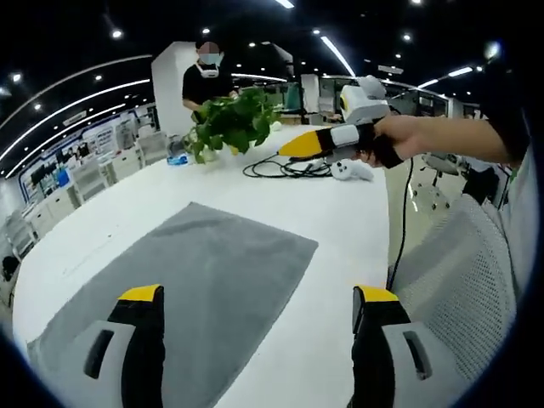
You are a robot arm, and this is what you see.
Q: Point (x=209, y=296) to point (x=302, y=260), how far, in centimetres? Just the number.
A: 15.2
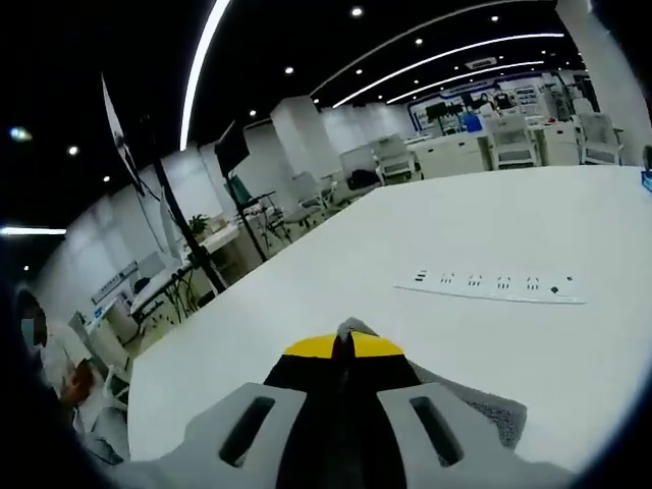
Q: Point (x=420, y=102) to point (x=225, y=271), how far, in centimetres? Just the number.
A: 626.6
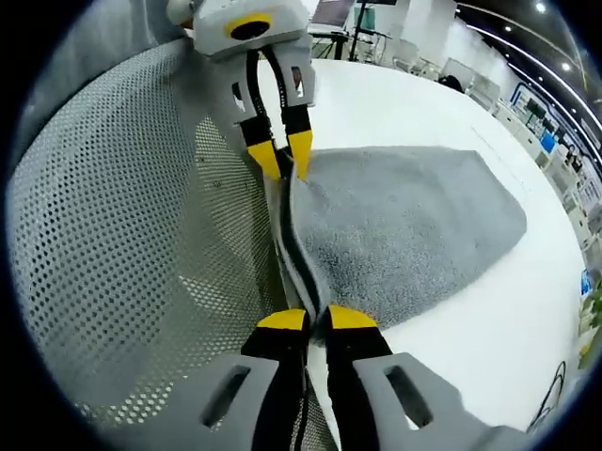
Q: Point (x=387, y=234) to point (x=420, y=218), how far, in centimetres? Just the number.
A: 4.7
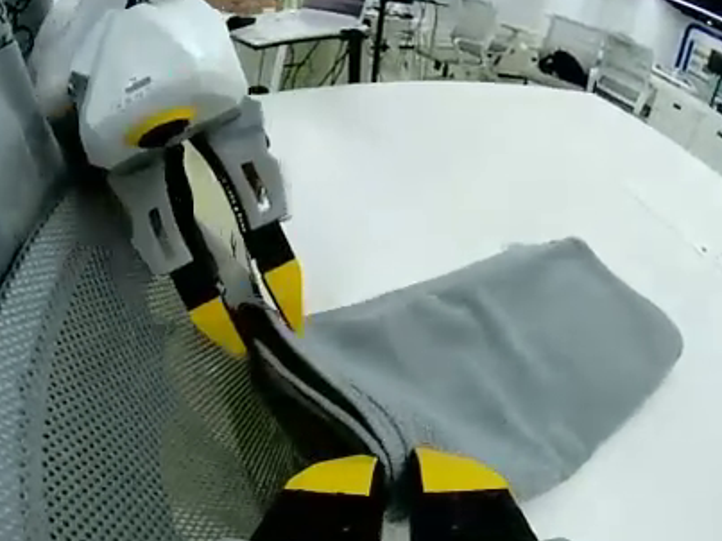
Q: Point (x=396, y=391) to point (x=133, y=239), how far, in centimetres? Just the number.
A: 18.8
